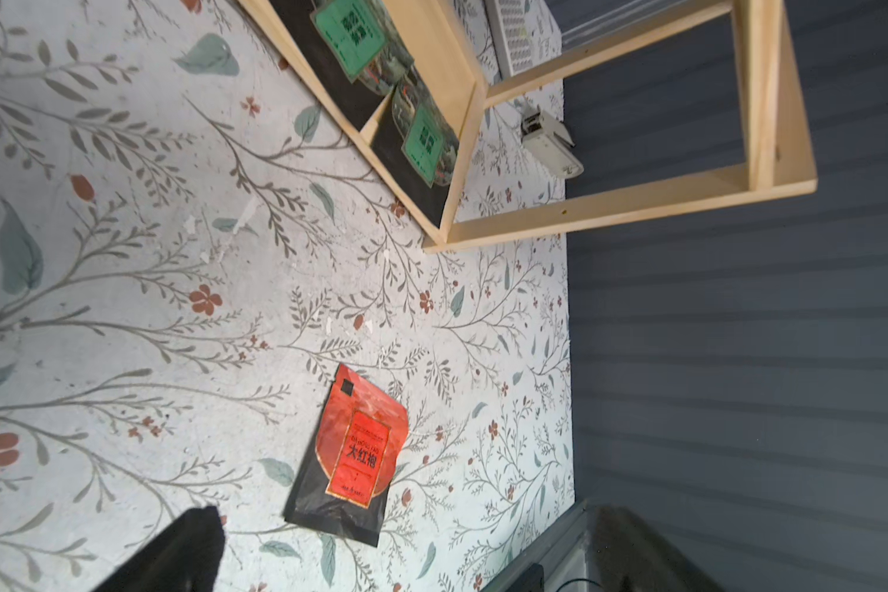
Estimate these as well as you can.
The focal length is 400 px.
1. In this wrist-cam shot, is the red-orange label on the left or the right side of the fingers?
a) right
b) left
b
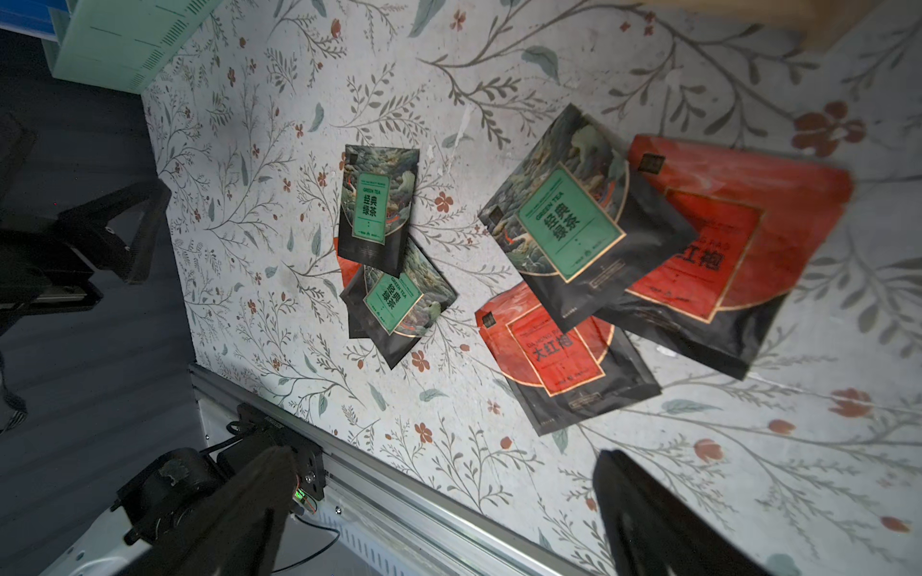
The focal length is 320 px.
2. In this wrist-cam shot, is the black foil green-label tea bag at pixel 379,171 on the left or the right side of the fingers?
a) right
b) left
b
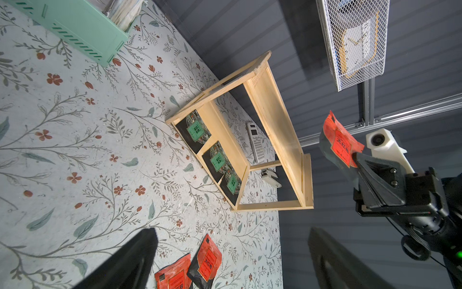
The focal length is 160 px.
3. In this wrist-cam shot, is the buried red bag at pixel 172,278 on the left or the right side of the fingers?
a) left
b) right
a
